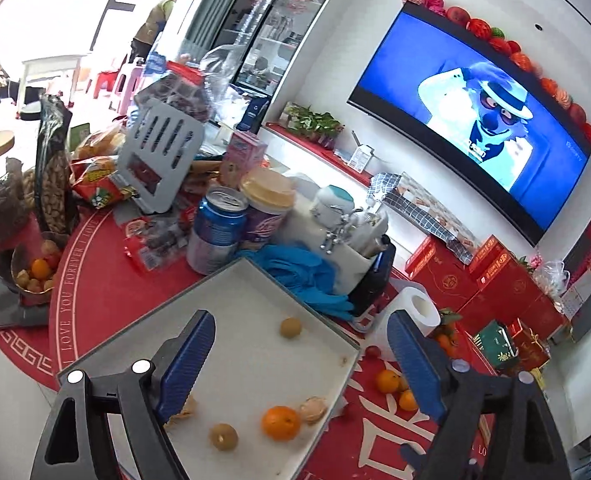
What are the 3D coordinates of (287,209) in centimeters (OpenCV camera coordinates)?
(-1.0, -3.6, 30.3)

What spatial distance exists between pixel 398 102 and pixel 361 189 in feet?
2.073

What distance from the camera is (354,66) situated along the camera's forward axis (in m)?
1.452

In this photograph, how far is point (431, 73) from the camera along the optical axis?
119.4cm

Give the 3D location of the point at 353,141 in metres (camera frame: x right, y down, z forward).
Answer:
(0.396, -0.678, 1.645)

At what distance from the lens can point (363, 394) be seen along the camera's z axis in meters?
0.258

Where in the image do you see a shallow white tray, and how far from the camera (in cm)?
(240,295), 29.8 cm

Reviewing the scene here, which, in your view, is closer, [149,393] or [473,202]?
[149,393]

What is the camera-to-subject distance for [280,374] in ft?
0.788

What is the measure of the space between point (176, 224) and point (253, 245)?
4.16 inches

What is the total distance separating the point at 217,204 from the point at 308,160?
4.786ft

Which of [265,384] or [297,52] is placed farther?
[297,52]

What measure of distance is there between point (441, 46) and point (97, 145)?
1.814m

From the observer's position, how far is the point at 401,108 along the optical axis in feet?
4.516

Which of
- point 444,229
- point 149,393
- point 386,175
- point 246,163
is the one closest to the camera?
point 149,393

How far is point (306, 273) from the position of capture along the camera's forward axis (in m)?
0.329

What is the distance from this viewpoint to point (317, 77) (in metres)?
1.597

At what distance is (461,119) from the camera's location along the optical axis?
1225 mm
